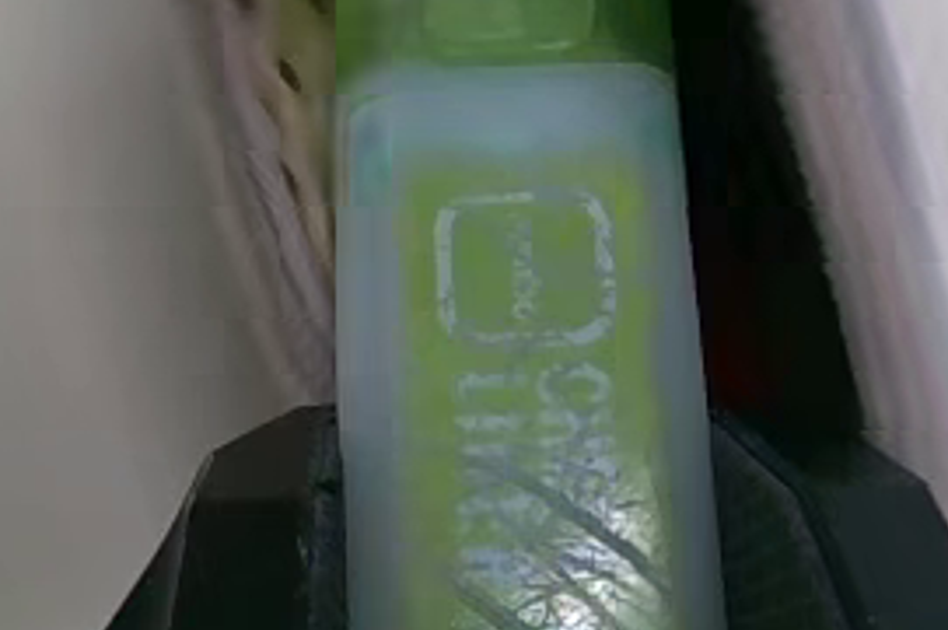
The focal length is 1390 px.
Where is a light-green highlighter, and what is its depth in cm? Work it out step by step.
Location: (512, 589)
Edges: (345, 462), (709, 454)
Span in pixels = √((709 − 345)² + (462 − 454)²) = 364 px
Physical span ≈ 2.2 cm
Distance = focal length × physical span ÷ span in pixels = 1390 × 2.2 ÷ 364 = 8.4 cm
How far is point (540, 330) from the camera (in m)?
0.085
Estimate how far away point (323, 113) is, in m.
0.108
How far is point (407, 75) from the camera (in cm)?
9.2
